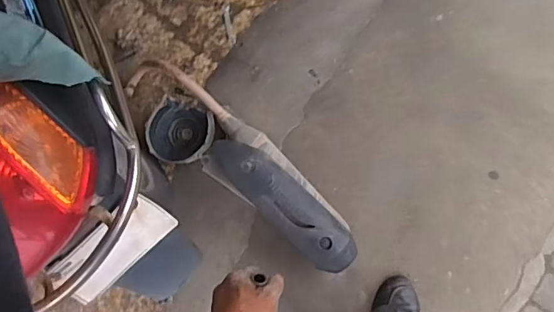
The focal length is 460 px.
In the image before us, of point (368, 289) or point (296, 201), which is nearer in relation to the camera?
point (296, 201)

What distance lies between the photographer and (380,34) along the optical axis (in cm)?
120.0

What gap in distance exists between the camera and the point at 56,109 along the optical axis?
578 mm

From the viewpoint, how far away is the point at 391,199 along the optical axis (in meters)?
1.193

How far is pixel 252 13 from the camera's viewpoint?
4.065 feet

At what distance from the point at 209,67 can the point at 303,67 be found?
10.14 inches

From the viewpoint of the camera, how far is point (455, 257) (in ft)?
3.965

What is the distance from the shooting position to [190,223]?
1193 mm

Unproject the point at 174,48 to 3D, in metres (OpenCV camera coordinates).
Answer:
(-0.283, -0.295, 1.267)

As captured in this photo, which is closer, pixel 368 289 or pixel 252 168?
pixel 252 168

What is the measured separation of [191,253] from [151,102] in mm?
554

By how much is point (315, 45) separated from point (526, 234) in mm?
749

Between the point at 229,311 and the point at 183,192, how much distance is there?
0.721 metres

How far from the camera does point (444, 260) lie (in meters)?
1.209

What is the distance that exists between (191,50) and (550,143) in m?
0.992

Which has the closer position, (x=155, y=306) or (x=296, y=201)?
(x=296, y=201)

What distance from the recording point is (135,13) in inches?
51.21

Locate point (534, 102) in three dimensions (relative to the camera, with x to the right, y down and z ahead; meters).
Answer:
(0.681, -0.141, 1.219)

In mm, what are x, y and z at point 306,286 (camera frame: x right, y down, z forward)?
(77, 338, 1194)

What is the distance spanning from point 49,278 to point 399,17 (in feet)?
3.275

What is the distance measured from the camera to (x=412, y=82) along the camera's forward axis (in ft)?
3.935
